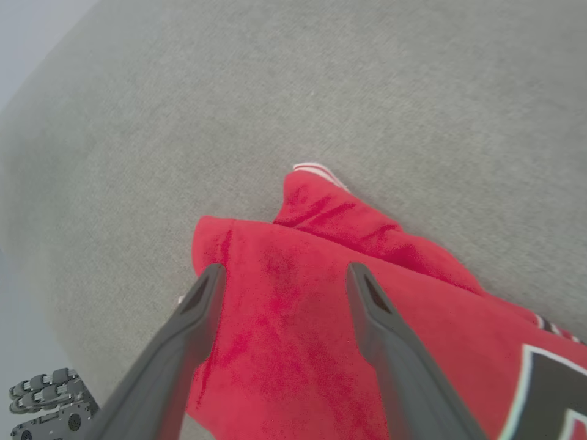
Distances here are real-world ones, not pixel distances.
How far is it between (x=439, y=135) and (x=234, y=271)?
0.154m

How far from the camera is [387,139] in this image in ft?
0.667

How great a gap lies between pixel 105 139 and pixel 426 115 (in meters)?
0.288

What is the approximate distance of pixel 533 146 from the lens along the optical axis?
0.180m

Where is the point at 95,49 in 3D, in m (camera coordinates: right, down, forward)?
(-0.245, -0.211, 0.352)

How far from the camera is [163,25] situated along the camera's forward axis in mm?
329

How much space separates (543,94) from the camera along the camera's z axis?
0.192 m

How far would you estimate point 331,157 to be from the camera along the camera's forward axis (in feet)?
0.690

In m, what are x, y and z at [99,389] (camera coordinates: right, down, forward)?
(-0.152, 0.133, 0.223)

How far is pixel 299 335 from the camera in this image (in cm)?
15.1

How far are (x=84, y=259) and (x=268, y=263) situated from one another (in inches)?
8.14

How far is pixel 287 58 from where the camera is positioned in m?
0.257

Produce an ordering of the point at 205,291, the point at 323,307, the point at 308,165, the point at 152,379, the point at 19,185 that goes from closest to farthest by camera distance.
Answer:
the point at 152,379 < the point at 205,291 < the point at 323,307 < the point at 308,165 < the point at 19,185

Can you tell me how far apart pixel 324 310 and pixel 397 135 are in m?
0.126

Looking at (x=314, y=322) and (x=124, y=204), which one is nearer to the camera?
(x=314, y=322)

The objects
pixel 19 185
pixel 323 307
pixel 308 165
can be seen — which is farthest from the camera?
pixel 19 185

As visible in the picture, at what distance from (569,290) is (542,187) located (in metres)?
0.057

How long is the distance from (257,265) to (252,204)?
0.071 m

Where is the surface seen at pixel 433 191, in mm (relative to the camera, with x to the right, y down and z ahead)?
(84, -17, 184)

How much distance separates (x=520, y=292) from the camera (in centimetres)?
15.7

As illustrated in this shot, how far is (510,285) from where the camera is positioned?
6.25 inches

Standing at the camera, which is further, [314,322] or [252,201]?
[252,201]
